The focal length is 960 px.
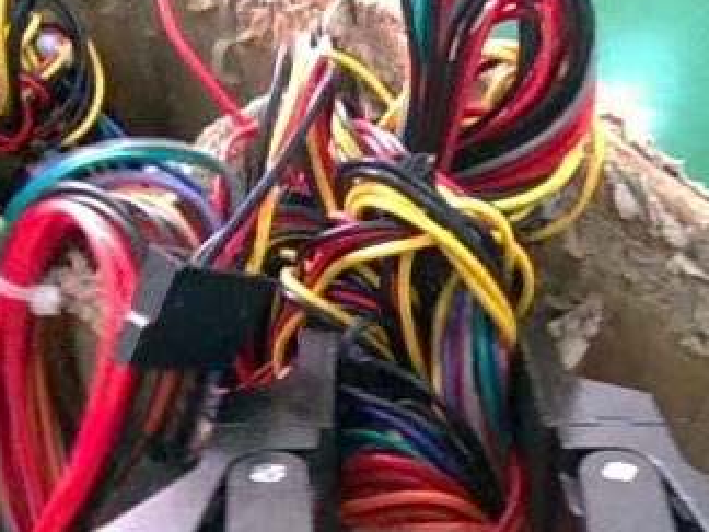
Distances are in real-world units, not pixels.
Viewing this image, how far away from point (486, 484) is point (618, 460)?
0.099 ft

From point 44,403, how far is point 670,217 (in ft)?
0.394

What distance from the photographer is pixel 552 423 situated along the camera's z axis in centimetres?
11.4

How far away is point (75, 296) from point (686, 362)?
116 millimetres

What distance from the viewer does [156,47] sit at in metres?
0.263

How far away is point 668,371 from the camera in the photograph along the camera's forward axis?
19.1 centimetres

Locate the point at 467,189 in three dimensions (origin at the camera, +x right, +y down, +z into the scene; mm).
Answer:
(18, -12, 154)

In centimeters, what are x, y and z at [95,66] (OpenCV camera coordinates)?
(-6.5, -5.0, 24.6)

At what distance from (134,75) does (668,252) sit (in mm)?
160

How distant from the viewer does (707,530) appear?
0.094 metres

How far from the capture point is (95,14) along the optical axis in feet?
0.878

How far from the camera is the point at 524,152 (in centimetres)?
15.4

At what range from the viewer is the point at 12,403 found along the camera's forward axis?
0.162 meters

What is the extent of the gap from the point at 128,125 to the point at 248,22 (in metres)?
0.056

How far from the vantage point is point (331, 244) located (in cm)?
14.0

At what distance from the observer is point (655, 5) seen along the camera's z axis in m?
1.642

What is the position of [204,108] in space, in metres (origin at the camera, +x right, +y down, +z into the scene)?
(-0.040, -0.041, 0.258)
